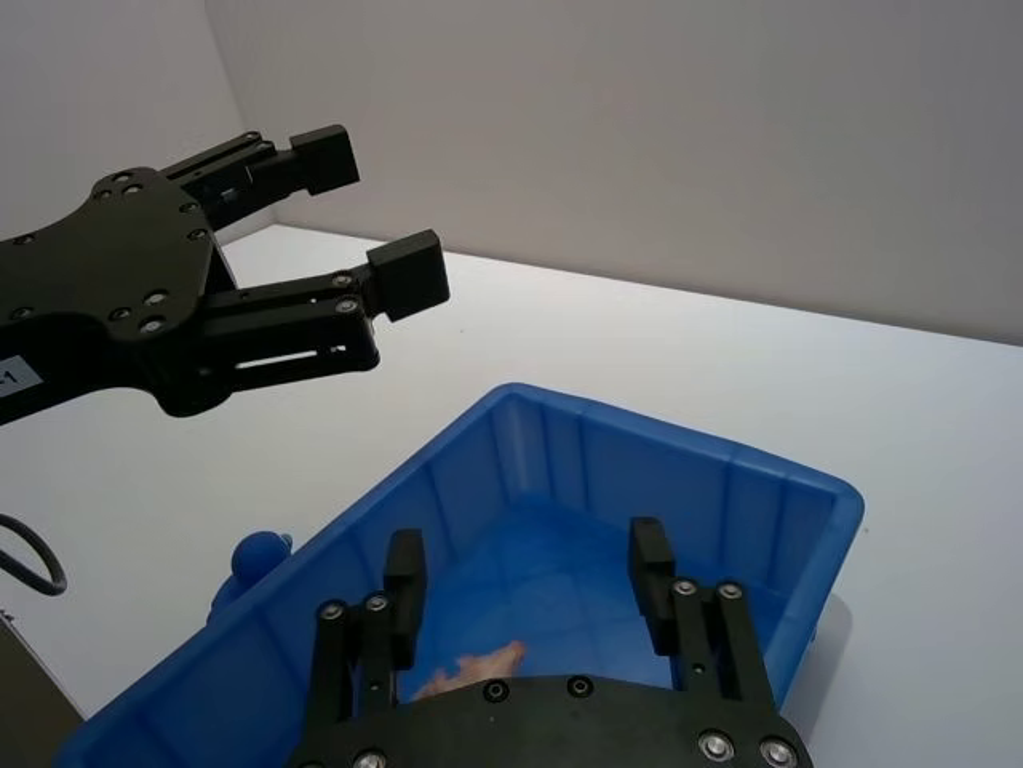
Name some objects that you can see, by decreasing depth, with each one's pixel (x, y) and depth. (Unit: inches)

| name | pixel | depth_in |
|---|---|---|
| blue plastic bin | [523, 506] | 14.0 |
| blue toy figure | [259, 552] | 11.8 |

